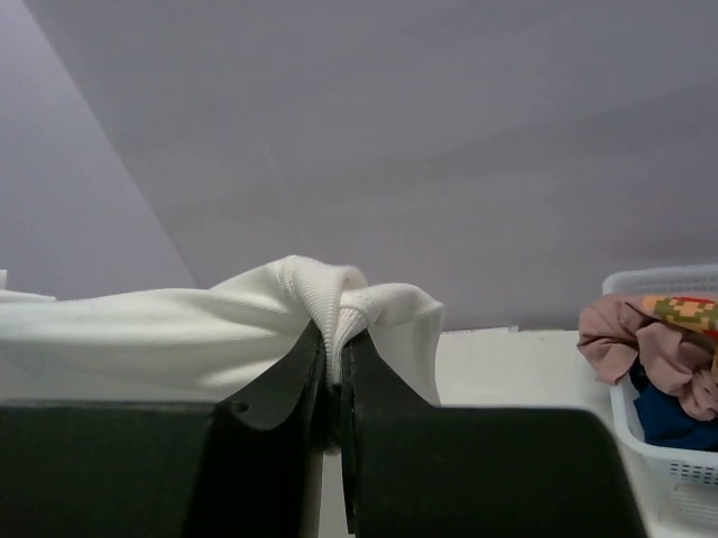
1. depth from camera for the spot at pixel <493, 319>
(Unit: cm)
87.6 cm.
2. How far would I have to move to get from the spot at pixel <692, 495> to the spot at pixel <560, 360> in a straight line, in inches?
10.4 in.
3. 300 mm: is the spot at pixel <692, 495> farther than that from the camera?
Yep.
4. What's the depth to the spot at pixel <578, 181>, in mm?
667 mm.
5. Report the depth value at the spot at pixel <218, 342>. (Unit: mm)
164 mm.
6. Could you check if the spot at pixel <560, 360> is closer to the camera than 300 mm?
Nope.
